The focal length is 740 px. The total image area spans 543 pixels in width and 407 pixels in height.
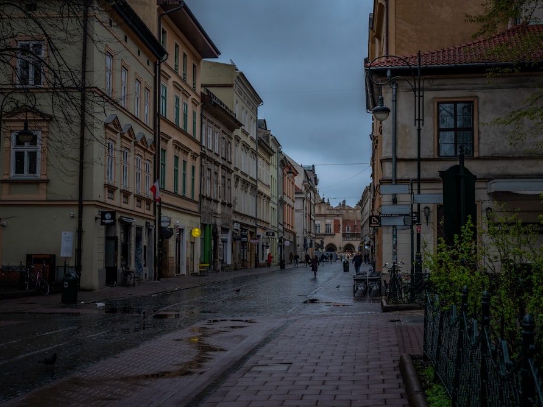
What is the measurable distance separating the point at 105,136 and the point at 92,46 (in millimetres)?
3641

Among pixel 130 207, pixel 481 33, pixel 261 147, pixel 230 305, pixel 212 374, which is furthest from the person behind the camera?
pixel 261 147

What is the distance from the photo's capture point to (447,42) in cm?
3276

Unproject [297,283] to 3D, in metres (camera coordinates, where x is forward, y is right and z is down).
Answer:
(35.49, 1.23, 3.85)

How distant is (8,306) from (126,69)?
1460cm

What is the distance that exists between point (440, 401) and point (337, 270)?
187ft

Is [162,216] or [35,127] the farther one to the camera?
[162,216]

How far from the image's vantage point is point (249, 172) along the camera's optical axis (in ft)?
218

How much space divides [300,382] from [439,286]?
2.23 metres

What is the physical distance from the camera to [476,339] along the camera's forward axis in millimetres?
5078

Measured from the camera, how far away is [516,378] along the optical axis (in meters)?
3.95

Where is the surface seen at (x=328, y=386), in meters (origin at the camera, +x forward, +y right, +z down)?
(8.06, 0.62, 2.00)

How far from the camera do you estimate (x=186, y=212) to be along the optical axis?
4403 centimetres

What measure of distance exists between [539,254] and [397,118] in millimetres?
21782

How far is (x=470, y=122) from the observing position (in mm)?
26765

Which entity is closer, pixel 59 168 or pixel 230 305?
pixel 230 305

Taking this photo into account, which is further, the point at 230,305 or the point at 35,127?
the point at 35,127

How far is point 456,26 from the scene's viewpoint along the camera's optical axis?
32754 millimetres

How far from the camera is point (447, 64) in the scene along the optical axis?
86.2 feet

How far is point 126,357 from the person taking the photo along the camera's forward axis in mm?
10743

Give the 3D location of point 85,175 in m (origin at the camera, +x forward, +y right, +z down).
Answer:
(28.03, -7.05, -1.07)

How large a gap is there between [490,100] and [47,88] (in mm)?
16975

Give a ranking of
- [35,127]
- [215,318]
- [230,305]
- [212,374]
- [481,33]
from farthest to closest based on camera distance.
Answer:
[35,127] > [230,305] > [215,318] > [481,33] > [212,374]
